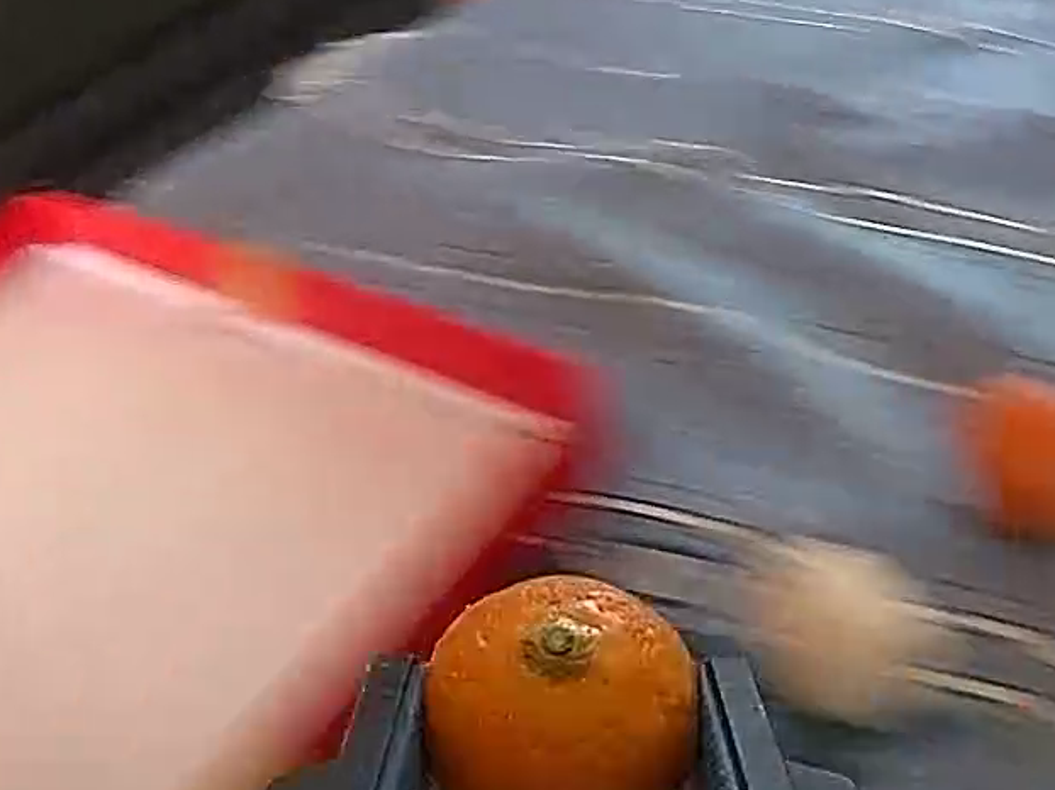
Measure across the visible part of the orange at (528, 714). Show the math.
Physical span: about 2.9 cm
Edge pixels: (424, 714), (696, 714)
Span in pixels = 696 - 424 = 272 px
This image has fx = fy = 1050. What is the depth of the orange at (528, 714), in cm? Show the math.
Distance = focal length * physical span / span in pixels = 1050 * 2.9 / 272 = 11.2 cm
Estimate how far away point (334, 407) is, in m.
0.283
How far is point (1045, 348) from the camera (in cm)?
25.6
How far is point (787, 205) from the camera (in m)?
0.327
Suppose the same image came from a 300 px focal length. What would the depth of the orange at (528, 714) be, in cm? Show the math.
Distance = focal length * physical span / span in pixels = 300 * 2.9 / 272 = 3.2 cm
